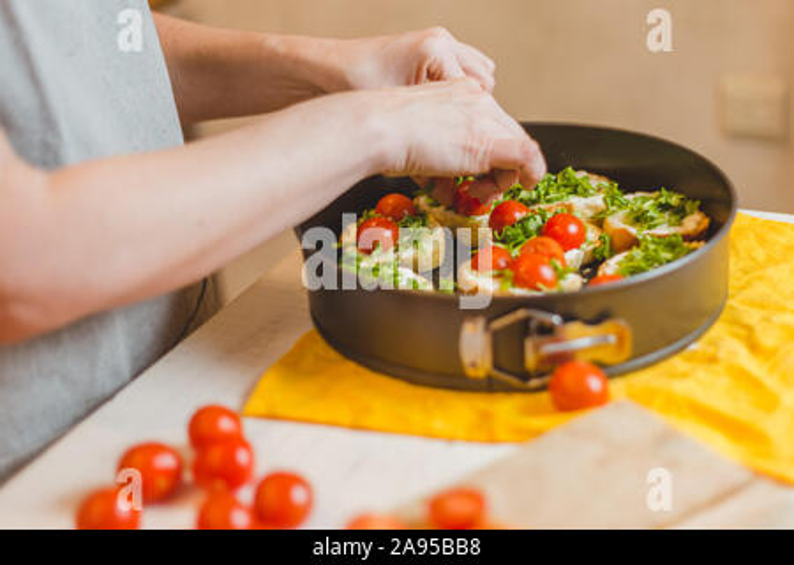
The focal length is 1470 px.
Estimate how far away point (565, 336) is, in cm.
78.3
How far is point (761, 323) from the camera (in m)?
0.854
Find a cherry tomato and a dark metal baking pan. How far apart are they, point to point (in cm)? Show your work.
Cherry tomato: pixel (154, 468), depth ~ 75.1 cm
Dark metal baking pan: pixel (516, 320), depth ~ 78.1 cm
Offset across the image ~ 20.2 cm
Depth offset = 78.1 - 75.1 = 3.0 cm
Distance = sqrt(offset across the image**2 + depth offset**2) = sqrt(20.2**2 + 3.0**2) = 20.4 cm
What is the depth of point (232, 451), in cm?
75.4
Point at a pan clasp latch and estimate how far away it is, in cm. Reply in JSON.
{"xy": [542, 345], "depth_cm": 78.2}
